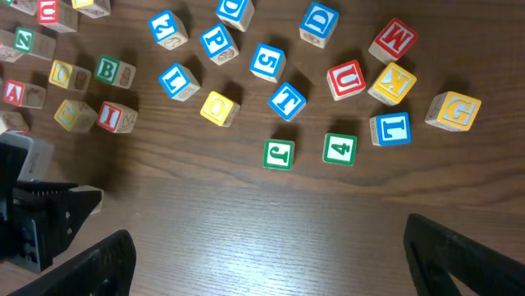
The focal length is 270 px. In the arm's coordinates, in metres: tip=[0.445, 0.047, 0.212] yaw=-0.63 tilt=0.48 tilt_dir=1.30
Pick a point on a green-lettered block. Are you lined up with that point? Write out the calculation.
Green-lettered block: pixel (277, 147)
Spot straight below the gripper: (295, 180)
Gap right in the image: about -0.017 m
Gap up in the image: about 0.037 m
Image right, in the arm's axes = (cos(yaw), sin(yaw)) = (cos(-0.63), sin(-0.63)) = (0.808, -0.589)
Image up, in the arm's axes = (-sin(yaw), cos(yaw)) = (0.589, 0.808)
Move = gap right * image right + gap up * image up = -0.017 * (0.808, -0.589) + 0.037 * (0.589, 0.808) = (0.008, 0.040) m
Goal = tip + move = (0.445, 0.047) + (0.008, 0.040) = (0.453, 0.087) m
Length of the move = sqrt(0.008^2 + 0.040^2) = 0.041 m
Lined up (within 0.02 m)? 0.041 >= 0.02, so no
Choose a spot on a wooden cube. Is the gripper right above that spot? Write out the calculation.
Wooden cube: pixel (117, 116)
Spot straight below the gripper: (295, 180)
Gap right in the image: about -0.209 m
Gap up in the image: about 0.075 m
Image right, in the arm's axes = (cos(yaw), sin(yaw)) = (cos(-0.63), sin(-0.63)) = (0.808, -0.589)
Image up, in the arm's axes = (-sin(yaw), cos(yaw)) = (0.589, 0.808)
Move = gap right * image right + gap up * image up = -0.209 * (0.808, -0.589) + 0.075 * (0.589, 0.808) = (-0.125, 0.184) m
Goal = tip + move = (0.445, 0.047) + (-0.125, 0.184) = (0.320, 0.231) m
Length of the move = sqrt((-0.125)^2 + 0.184^2) = 0.222 m
Lined up (within 0.02 m)? 0.222 >= 0.02, so no
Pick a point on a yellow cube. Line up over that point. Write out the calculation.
Yellow cube: pixel (394, 82)
Spot straight below the gripper: (295, 180)
Gap right in the image: about 0.100 m
Gap up in the image: about 0.101 m
Image right, in the arm's axes = (cos(yaw), sin(yaw)) = (cos(-0.63), sin(-0.63)) = (0.808, -0.589)
Image up, in the arm's axes = (-sin(yaw), cos(yaw)) = (0.589, 0.808)
Move = gap right * image right + gap up * image up = 0.100 * (0.808, -0.589) + 0.101 * (0.589, 0.808) = (0.140, 0.023) m
Goal = tip + move = (0.445, 0.047) + (0.140, 0.023) = (0.585, 0.070) m
Length of the move = sqrt(0.140^2 + 0.023^2) = 0.142 m
Lined up before moving (within 0.02 m)? 0.142 >= 0.02, so no
